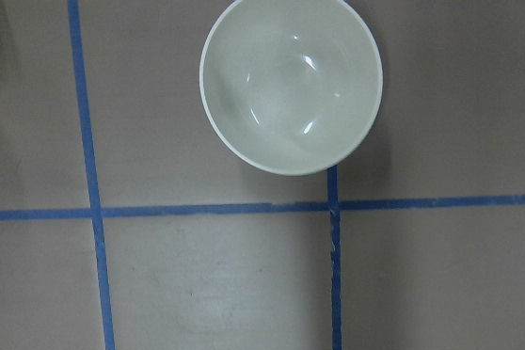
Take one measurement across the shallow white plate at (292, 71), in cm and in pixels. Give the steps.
Physical span ≈ 15.2 cm
Opposite edges: (200, 87), (381, 87)
Span in pixels = 381 - 200 = 181 px
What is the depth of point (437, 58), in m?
0.42
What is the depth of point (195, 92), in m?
0.42
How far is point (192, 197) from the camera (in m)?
0.44
